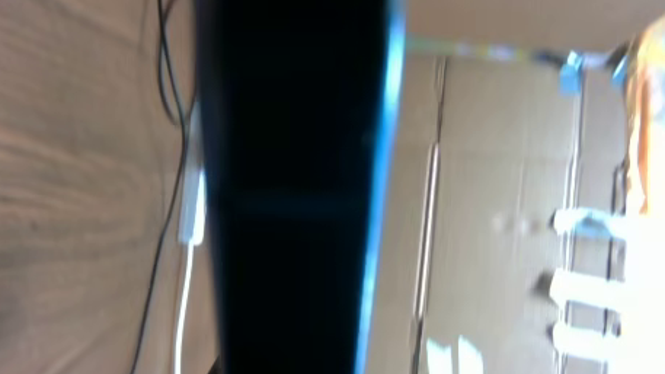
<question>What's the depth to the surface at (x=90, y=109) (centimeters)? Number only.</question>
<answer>36.1</answer>
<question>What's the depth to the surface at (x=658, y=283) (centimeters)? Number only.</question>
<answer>109.8</answer>
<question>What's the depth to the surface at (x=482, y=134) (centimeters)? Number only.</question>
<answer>109.3</answer>
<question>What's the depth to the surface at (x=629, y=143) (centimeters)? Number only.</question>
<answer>110.3</answer>
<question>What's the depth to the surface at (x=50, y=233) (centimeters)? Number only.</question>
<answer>32.0</answer>
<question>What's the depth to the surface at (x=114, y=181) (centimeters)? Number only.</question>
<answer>41.8</answer>
